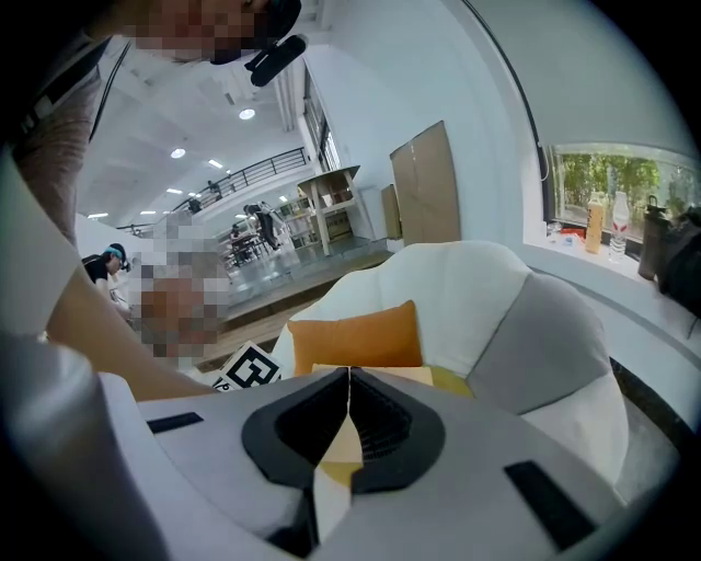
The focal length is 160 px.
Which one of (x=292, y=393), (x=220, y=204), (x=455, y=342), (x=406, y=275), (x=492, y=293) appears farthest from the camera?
(x=220, y=204)

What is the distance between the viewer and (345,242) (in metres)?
2.10

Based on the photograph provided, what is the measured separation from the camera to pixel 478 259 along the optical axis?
380 mm

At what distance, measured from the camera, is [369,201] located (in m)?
1.53

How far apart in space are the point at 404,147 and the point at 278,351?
1414mm

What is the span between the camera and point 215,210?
16.299 feet

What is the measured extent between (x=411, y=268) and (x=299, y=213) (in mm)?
2910

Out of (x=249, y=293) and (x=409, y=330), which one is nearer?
(x=409, y=330)

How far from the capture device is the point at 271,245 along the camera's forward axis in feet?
13.23

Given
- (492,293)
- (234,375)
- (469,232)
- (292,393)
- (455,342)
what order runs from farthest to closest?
1. (469,232)
2. (455,342)
3. (492,293)
4. (234,375)
5. (292,393)

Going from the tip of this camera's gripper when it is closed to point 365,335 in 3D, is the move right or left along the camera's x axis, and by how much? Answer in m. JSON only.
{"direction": "right", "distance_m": 0.044}

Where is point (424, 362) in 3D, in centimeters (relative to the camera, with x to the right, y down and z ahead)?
(21.2, 21.7, 43.2)

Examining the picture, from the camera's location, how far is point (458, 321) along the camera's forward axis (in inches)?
15.11

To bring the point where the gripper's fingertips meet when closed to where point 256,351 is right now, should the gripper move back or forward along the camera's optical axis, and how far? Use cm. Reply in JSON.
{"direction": "forward", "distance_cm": 9.6}

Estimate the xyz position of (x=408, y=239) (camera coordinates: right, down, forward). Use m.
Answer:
(0.489, -0.406, 1.347)

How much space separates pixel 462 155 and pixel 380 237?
111.9 centimetres

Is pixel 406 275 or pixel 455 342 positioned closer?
pixel 455 342

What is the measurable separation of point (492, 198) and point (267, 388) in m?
0.94

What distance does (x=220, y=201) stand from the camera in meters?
4.88

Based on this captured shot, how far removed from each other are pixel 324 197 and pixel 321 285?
5.924ft

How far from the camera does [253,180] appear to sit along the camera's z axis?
196.93 inches

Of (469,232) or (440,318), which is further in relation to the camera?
(469,232)

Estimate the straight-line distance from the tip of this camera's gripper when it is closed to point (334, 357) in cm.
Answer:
32.5

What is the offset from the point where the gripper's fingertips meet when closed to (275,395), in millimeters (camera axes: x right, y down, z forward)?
(-28, -2, -41)

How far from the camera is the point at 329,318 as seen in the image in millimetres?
601

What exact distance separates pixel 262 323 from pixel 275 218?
3455mm

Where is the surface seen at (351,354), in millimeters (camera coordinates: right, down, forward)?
(0, 171, 403)
